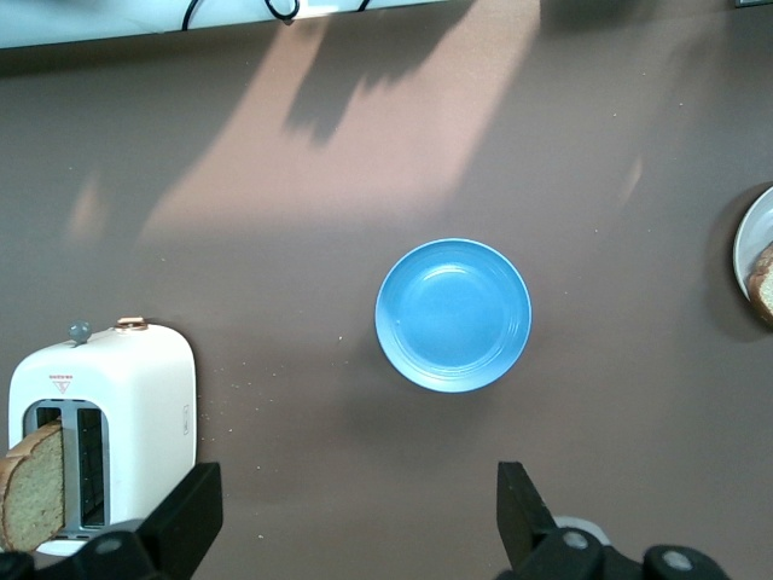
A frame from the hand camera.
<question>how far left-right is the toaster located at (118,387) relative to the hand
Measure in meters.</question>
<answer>0.267 meters to the left</answer>
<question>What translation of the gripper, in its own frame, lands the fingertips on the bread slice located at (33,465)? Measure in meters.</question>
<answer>0.331 meters to the left; 0.125 meters down; 0.268 meters forward</answer>
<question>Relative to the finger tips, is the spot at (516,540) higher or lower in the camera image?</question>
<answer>Lower</answer>
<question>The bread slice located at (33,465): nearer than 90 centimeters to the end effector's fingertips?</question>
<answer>Yes</answer>
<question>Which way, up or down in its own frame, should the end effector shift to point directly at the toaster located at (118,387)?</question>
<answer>Down</answer>
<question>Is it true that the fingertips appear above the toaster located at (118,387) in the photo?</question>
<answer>No</answer>
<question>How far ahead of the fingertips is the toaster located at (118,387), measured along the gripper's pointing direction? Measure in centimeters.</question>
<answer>30.4 centimeters</answer>
